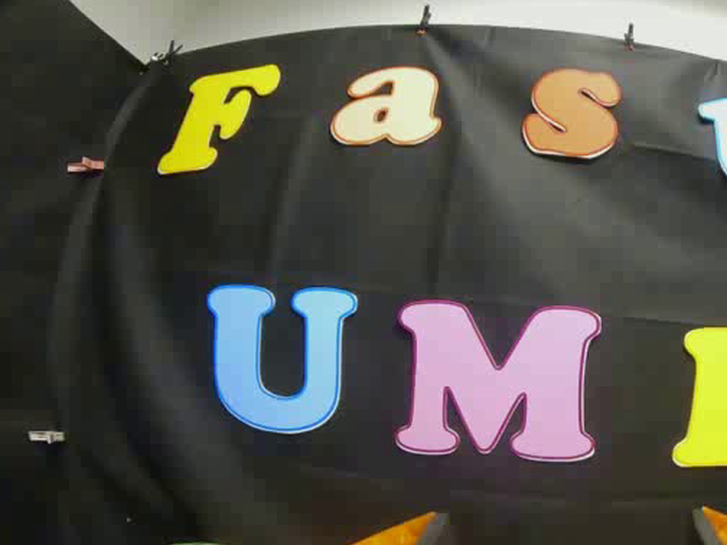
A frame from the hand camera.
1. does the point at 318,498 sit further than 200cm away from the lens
no
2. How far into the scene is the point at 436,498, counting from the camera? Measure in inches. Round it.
about 30in
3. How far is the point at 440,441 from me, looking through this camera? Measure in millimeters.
about 790mm
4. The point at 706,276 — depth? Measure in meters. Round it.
about 0.73m
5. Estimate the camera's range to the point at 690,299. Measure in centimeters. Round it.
about 72cm
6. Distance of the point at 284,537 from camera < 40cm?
no
